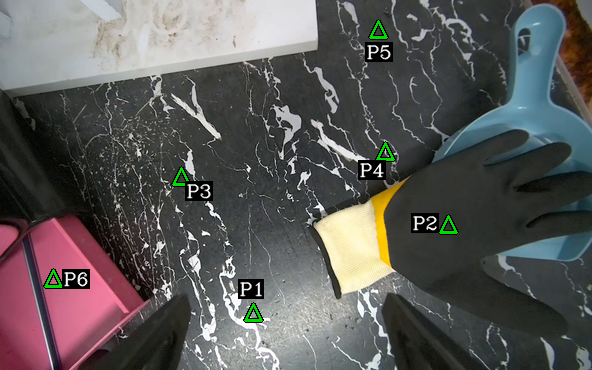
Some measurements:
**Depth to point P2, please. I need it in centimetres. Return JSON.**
{"value_cm": 18.3}

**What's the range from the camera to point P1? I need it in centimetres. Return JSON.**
{"value_cm": 23.6}

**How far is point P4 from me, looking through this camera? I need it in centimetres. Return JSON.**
{"value_cm": 22.1}

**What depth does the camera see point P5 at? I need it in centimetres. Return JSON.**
{"value_cm": 22.4}

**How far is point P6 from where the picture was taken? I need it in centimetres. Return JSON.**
{"value_cm": 25.1}

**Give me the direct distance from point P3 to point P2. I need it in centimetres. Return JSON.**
{"value_cm": 28.0}

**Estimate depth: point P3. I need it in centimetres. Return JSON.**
{"value_cm": 24.9}

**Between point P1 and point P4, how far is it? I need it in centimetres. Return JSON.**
{"value_cm": 22.1}

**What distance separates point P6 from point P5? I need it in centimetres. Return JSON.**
{"value_cm": 46.6}

